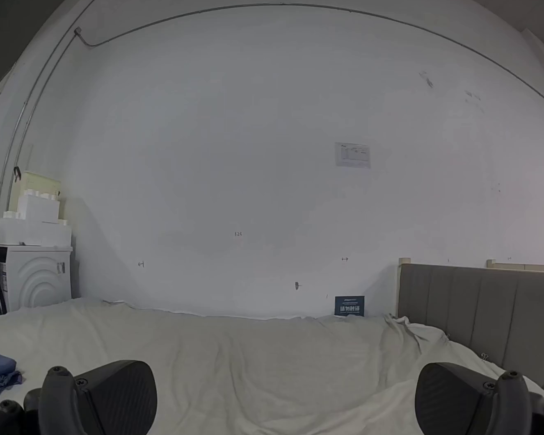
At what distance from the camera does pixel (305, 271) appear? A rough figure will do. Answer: 1.3 metres
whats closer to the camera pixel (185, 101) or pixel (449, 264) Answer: pixel (449, 264)
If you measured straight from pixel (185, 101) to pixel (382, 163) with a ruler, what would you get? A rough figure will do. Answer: 1.4 metres
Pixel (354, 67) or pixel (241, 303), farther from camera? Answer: pixel (354, 67)
